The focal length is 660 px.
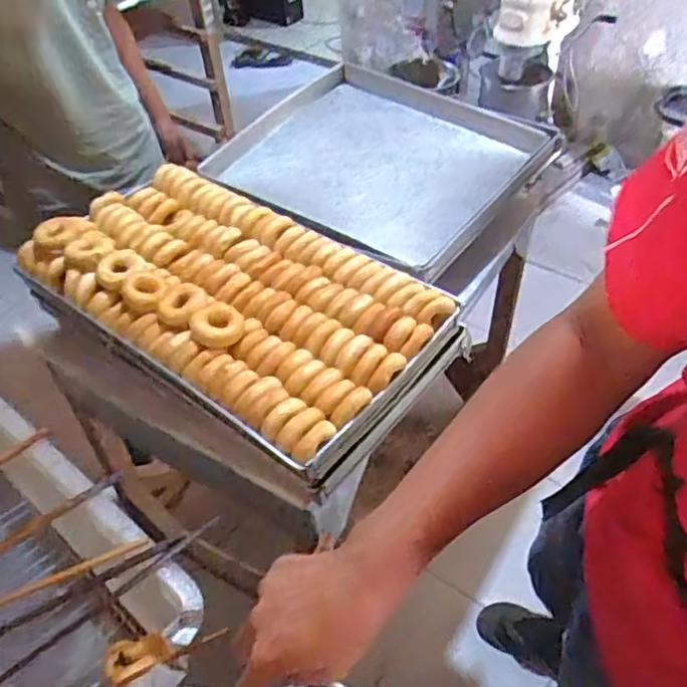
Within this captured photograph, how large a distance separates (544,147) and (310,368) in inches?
28.08

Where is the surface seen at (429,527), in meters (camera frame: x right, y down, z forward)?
(0.062, 0.133, 0.475)

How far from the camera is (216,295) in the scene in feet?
3.325

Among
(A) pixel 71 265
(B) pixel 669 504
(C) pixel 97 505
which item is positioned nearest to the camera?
(B) pixel 669 504

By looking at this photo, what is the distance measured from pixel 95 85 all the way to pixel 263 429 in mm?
701

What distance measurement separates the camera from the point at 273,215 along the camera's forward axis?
1.123 metres

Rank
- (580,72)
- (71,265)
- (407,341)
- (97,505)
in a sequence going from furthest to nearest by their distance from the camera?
(580,72) → (71,265) → (407,341) → (97,505)

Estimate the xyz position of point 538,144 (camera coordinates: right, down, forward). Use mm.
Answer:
(385, -393, 1303)

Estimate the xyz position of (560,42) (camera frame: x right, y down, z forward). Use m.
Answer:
(0.761, -1.053, 2.312)

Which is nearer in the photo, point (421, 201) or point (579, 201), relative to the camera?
point (421, 201)

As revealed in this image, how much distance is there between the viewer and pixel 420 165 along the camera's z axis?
1325mm

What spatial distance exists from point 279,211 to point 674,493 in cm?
83.3

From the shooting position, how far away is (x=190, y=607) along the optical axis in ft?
2.234

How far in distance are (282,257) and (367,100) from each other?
0.580m

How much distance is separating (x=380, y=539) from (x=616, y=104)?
2.542 meters

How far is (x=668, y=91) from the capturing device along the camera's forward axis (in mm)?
2425

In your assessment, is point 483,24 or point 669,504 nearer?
point 669,504

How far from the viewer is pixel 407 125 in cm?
139.8

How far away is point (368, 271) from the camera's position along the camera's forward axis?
3.363 feet

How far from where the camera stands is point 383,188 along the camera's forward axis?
1.289m

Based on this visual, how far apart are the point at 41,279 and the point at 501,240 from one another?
78.7cm

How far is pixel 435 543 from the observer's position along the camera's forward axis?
0.477m

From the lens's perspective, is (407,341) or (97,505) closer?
(97,505)
